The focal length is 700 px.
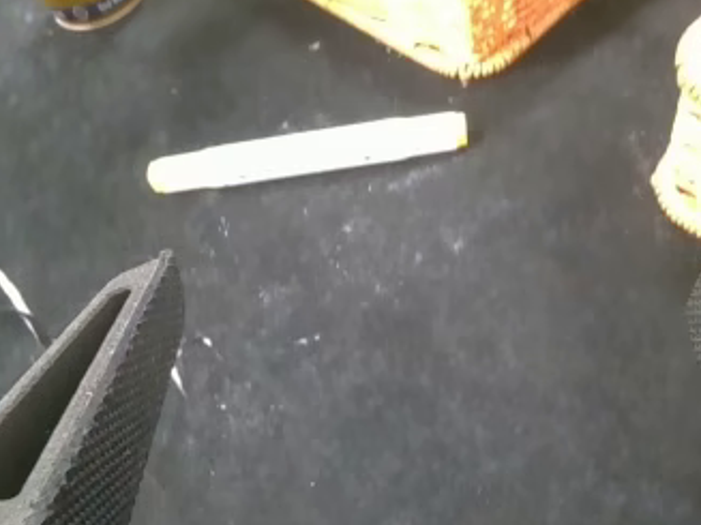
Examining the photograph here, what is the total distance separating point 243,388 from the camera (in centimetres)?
28.2

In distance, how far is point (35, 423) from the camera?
0.299 feet

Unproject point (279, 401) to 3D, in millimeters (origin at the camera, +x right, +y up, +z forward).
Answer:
(-28, -55, 274)

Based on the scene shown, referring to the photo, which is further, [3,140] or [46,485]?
[3,140]

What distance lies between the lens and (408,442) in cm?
25.2

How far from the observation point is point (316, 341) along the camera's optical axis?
28.6 centimetres

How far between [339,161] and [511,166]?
7.9 centimetres

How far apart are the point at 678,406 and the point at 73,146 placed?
1.065 feet

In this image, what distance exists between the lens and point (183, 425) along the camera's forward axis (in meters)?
0.278

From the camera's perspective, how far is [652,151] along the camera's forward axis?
29.7cm

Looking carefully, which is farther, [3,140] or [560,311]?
[3,140]

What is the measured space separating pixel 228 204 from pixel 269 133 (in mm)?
46

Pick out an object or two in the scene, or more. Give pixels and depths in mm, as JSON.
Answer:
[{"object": "marker", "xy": [307, 151], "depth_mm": 333}]

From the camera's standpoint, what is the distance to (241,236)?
0.326m

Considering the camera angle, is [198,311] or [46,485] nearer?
[46,485]

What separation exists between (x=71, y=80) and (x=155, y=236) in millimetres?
143

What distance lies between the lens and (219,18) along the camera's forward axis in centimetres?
42.2

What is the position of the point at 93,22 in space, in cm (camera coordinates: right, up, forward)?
(-15.6, 14.6, 44.4)
